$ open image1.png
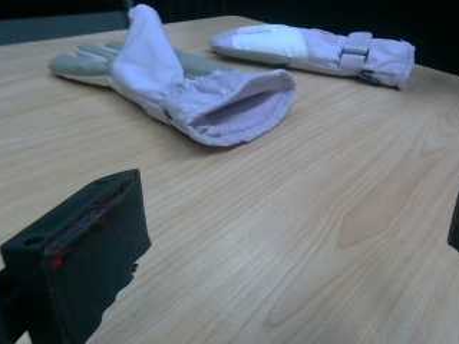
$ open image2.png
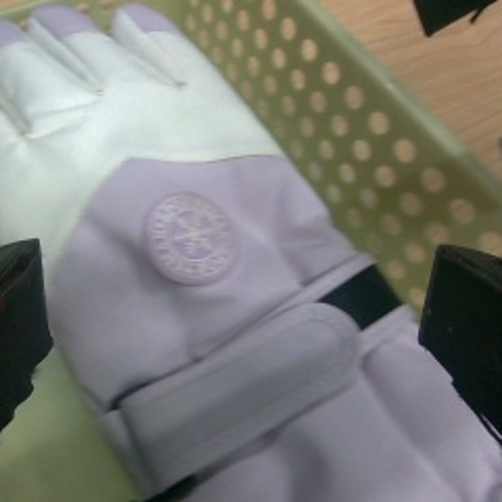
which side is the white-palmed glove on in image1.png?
Right.

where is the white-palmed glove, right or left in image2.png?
Left.

